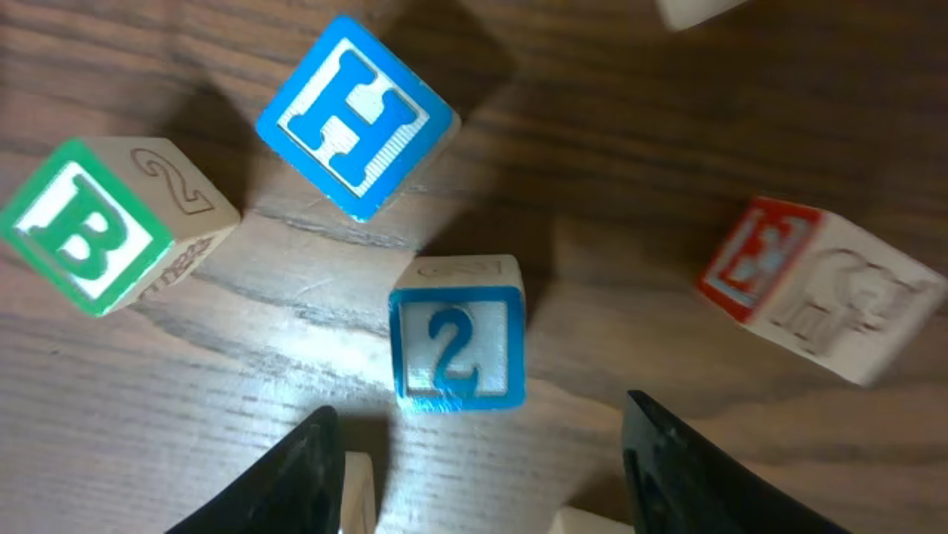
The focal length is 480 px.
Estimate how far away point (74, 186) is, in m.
0.101
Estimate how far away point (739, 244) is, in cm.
12.0
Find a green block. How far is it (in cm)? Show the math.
Position in the image: (80, 227)
Edges: (31, 177), (136, 282)
Size in pixels = sqrt((136 - 31)**2 + (282 - 177)**2) = 148 px
Physical size ~ 3.0 cm
Depth = focal length * physical size / size in pixels = 480 * 3.0 / 148 = 9.7 cm
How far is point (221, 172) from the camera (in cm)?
13.0
